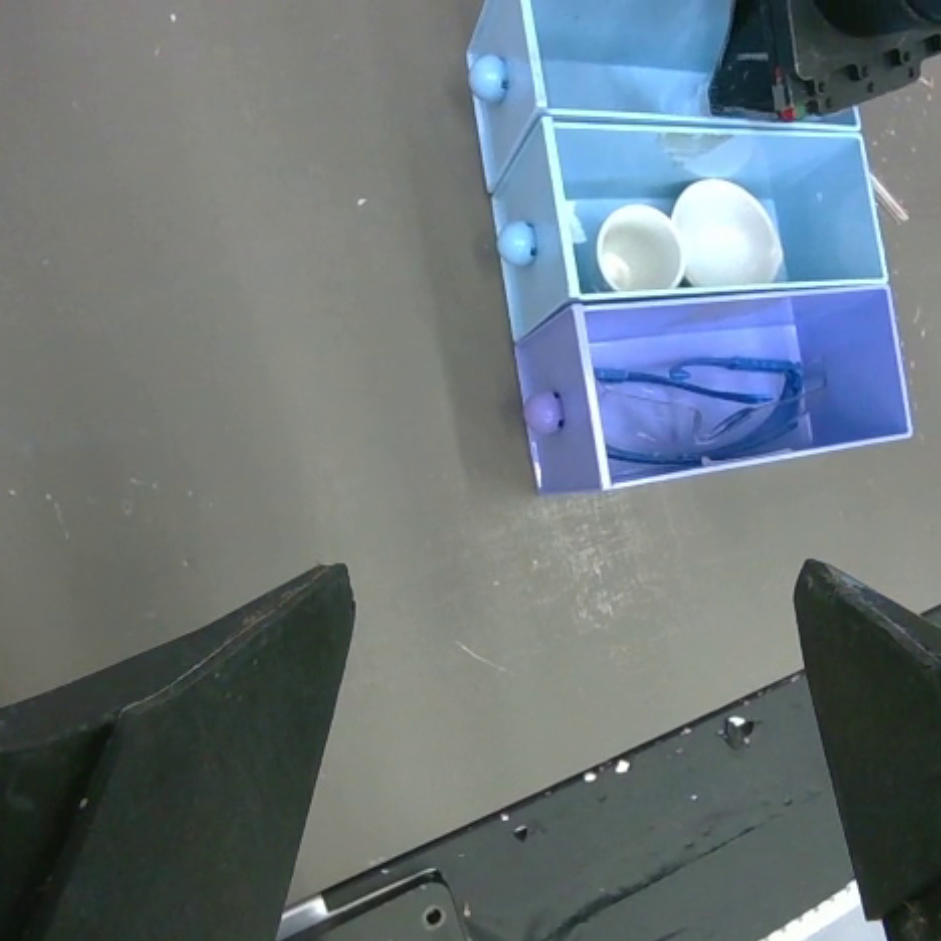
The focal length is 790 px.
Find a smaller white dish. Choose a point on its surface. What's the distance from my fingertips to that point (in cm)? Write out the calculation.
Where the fingertips would meet: pixel (570, 585), depth ≈ 14.9 cm
Smaller white dish: pixel (638, 242), depth ≈ 36.8 cm
Ahead = object depth − fingertip depth = 36.8 − 14.9 = 21.9 cm
Right of the fingertips ≈ 3.3 cm
Down from the fingertips ≈ -13.2 cm
Straight-line distance = √(ahead² + right² + down²) = √(21.9² + 3.3² + (-13.2)²) = 25.8 cm
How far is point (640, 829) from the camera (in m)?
0.378
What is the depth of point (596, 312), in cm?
32.4
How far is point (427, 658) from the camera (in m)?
0.351
